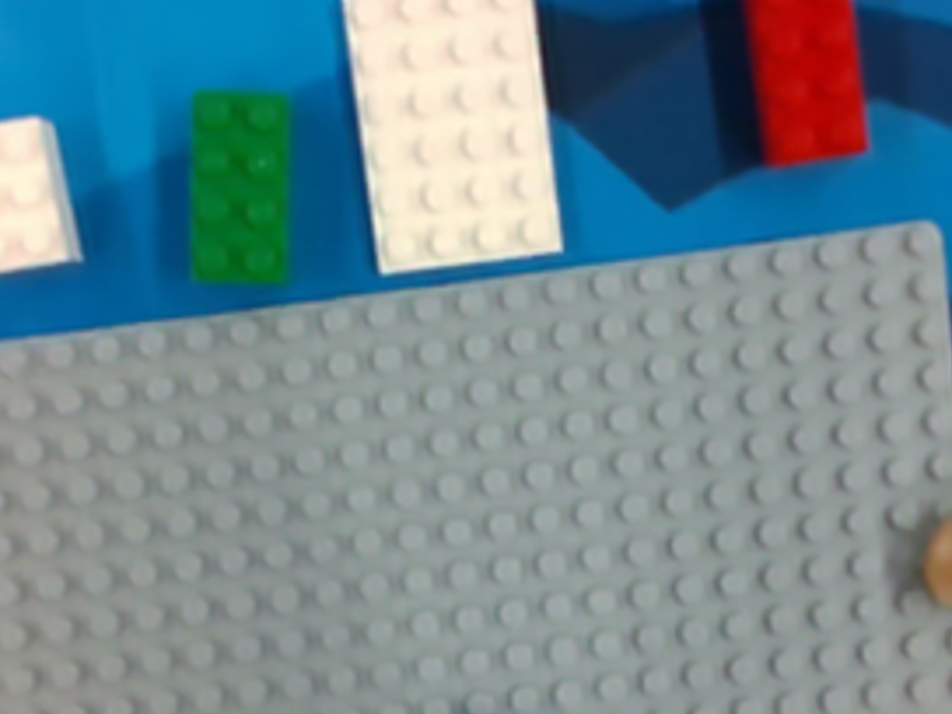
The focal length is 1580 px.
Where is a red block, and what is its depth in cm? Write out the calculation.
Location: (803, 36)
Endpoints: (746, 21), (850, 8)
Apparent span = √((850 - 746)² + (21 - 8)²) = 105 px
Physical span ≈ 1.7 cm
Distance from the camera = focal length · physical span / apparent span = 1580 · 1.7 / 105 = 25.6 cm
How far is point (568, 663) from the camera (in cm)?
28.3
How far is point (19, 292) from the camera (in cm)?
27.6
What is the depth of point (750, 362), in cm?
27.8
